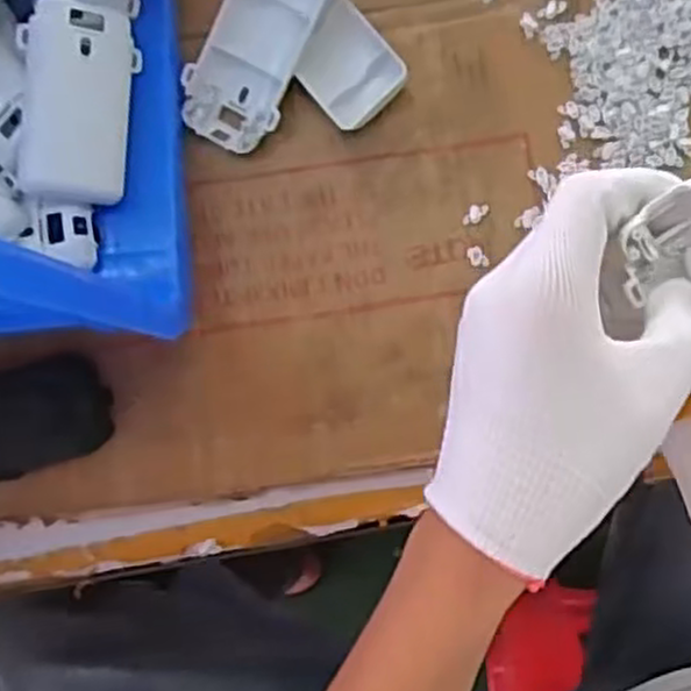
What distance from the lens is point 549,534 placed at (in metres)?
0.267

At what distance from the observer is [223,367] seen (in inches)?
17.86

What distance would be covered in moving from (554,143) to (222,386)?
206mm

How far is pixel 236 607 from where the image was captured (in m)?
0.702

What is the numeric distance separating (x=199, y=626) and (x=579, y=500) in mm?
474

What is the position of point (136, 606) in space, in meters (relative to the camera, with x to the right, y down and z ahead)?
(-0.143, 0.183, 0.651)

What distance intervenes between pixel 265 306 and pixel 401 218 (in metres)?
0.082

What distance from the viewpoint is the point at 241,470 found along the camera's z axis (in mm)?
447

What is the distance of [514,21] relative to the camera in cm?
42.8

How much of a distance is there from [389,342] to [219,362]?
3.43 inches

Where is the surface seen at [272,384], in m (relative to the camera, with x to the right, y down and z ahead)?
(-0.034, 0.019, 0.445)

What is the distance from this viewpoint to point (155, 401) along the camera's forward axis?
46.3cm

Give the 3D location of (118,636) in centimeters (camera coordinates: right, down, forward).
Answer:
(-14.9, 19.5, 62.6)

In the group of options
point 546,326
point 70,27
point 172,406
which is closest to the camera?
point 546,326

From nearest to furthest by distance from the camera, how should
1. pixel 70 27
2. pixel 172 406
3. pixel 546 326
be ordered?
pixel 546 326 → pixel 70 27 → pixel 172 406

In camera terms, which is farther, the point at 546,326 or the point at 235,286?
the point at 235,286

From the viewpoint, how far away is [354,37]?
16.98 inches

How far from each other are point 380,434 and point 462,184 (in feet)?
0.431

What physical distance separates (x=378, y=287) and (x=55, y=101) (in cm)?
17.0

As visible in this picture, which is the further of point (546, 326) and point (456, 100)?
point (456, 100)

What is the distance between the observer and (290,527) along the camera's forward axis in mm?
442

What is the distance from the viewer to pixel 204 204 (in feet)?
1.503
